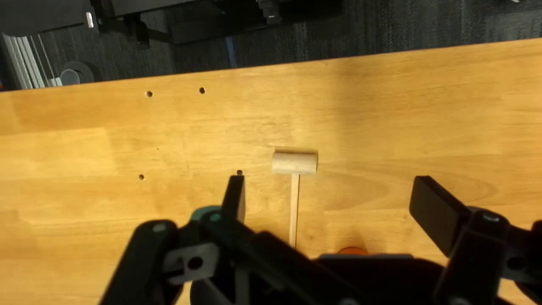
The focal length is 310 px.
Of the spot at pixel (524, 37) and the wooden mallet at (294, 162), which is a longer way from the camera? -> the spot at pixel (524, 37)
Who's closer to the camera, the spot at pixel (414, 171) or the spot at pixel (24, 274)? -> the spot at pixel (414, 171)
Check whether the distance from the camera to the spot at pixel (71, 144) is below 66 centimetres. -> yes
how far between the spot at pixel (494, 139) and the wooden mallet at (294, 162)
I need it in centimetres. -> 26.8 centimetres
